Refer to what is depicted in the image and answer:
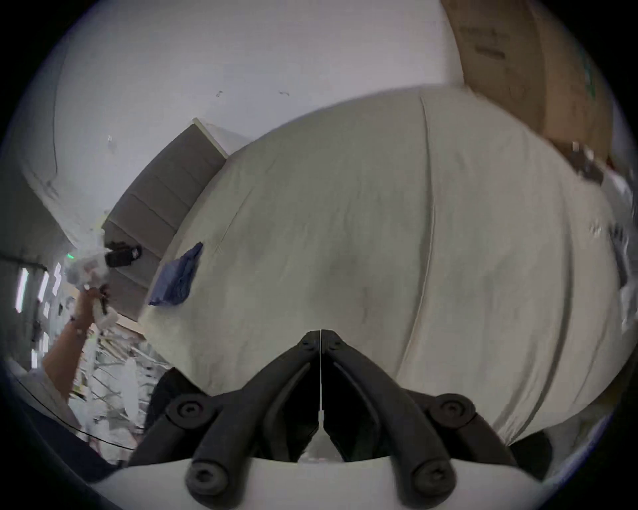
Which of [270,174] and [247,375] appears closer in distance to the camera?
[247,375]

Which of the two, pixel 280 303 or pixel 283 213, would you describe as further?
pixel 283 213

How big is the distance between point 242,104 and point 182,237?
846 mm

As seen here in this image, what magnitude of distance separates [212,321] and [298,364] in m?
0.349

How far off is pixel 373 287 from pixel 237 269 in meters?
0.289

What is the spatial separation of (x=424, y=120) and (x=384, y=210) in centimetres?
39.8

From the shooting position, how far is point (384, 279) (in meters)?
0.246

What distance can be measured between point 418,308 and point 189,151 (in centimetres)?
122.6

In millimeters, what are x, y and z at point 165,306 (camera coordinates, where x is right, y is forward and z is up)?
(-492, 461, -165)

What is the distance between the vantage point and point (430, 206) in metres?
0.271

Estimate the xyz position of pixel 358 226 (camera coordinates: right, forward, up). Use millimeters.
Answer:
(66, 312, 49)

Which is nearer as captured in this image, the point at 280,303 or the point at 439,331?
the point at 439,331

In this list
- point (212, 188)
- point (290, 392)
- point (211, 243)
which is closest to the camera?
point (290, 392)

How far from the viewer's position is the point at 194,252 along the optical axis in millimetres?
513

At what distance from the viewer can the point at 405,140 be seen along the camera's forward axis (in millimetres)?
384

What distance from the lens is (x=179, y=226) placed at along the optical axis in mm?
781

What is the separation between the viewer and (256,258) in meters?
0.381

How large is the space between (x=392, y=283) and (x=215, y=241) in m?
0.487

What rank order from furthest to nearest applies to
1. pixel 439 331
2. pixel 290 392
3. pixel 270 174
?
pixel 270 174 > pixel 439 331 > pixel 290 392

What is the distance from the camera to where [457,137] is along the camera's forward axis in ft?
1.053

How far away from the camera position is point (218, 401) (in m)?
0.046

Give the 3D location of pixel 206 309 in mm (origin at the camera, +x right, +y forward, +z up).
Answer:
(-254, 365, -122)

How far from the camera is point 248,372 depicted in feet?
0.805
